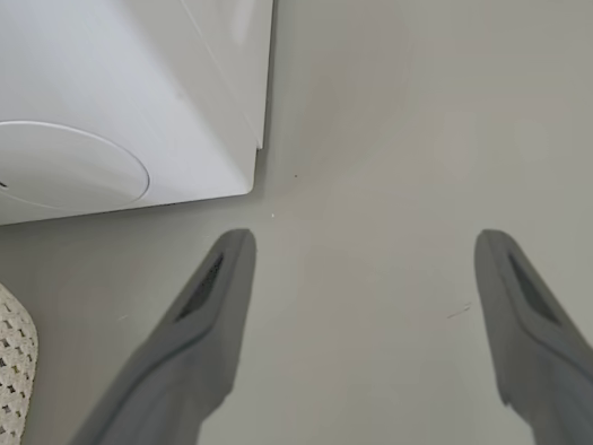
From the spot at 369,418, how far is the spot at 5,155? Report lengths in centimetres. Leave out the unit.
25

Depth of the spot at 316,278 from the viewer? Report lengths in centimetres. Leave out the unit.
35

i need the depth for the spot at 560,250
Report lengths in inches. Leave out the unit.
12

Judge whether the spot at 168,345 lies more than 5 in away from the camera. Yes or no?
no

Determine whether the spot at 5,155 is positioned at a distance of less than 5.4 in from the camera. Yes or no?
no

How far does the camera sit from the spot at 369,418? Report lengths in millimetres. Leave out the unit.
309

